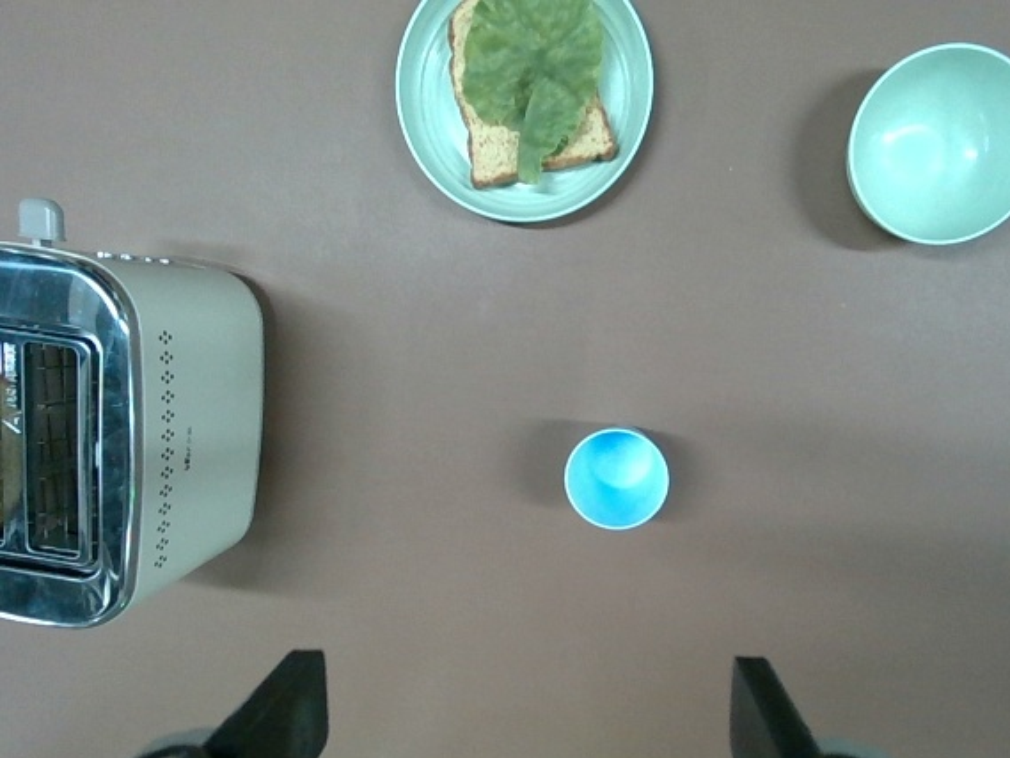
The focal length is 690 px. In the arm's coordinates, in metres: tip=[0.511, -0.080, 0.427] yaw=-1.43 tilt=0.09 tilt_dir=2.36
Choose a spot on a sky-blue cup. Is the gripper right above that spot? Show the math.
Sky-blue cup: pixel (616, 478)
Going straight down, the gripper lands at: (595, 440)
Gap right in the picture ≈ 0.017 m
Gap up in the picture ≈ -0.038 m
Picture right, in the arm's axes = (cos(yaw), sin(yaw)) = (cos(-1.43), sin(-1.43)) = (0.140, -0.990)
Picture up, in the arm's axes = (-sin(yaw), cos(yaw)) = (0.990, 0.140)
Move = gap right × picture right + gap up × picture up = 0.017 × (0.140, -0.990) + (-0.038) × (0.990, 0.140) = (-0.035, -0.022) m
New position = tip + move = (0.511, -0.080) + (-0.035, -0.022) = (0.476, -0.102) m
Distance to move = √((-0.035)² + (-0.022)²) = 0.041 m
Lined up (within 0.02 m)? 0.041 ≥ 0.02, so no
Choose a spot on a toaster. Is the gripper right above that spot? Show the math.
Toaster: pixel (132, 354)
Going straight down, the gripper lands at: (595, 440)
Gap right in the picture ≈ -0.285 m
Gap up in the picture ≈ 0.080 m
Picture right, in the arm's axes = (cos(yaw), sin(yaw)) = (cos(-1.43), sin(-1.43)) = (0.140, -0.990)
Picture up, in the arm's axes = (-sin(yaw), cos(yaw)) = (0.990, 0.140)
Move = gap right × picture right + gap up × picture up = -0.285 × (0.140, -0.990) + 0.080 × (0.990, 0.140) = (0.039, 0.293) m
New position = tip + move = (0.511, -0.080) + (0.039, 0.293) = (0.550, 0.213) m
Distance to move = √(0.039² + 0.293²) = 0.296 m
Lined up (within 0.02 m)? 0.296 ≥ 0.02, so no
